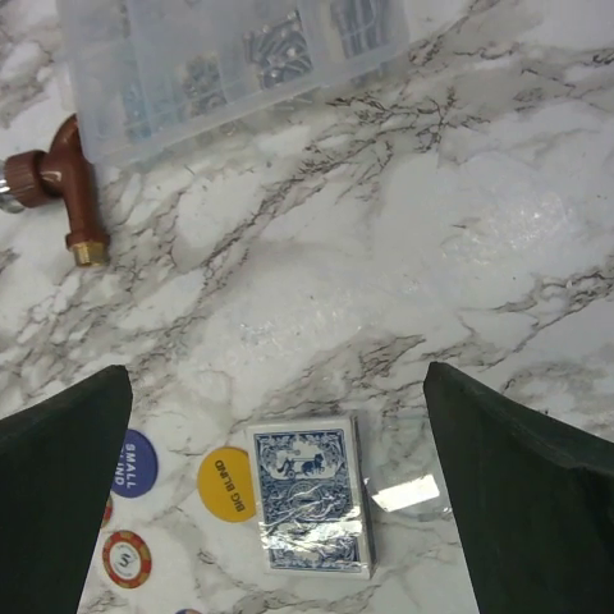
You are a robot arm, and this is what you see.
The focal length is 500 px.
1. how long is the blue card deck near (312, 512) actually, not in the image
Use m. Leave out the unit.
0.091
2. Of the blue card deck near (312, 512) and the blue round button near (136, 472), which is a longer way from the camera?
blue round button
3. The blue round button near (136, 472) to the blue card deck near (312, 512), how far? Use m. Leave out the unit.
0.133
